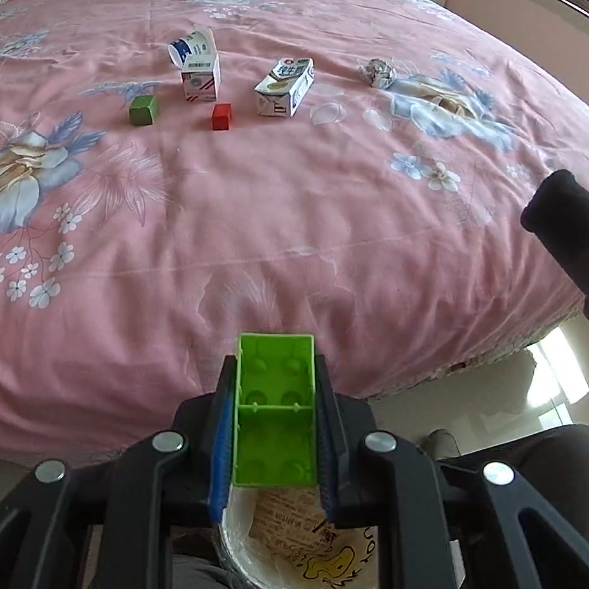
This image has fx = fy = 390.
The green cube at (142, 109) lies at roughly seventeen inches from the camera.
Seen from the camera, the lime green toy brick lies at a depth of four inches.
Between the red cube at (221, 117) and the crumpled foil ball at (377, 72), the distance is ten inches.
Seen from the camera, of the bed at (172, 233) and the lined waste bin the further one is the lined waste bin.
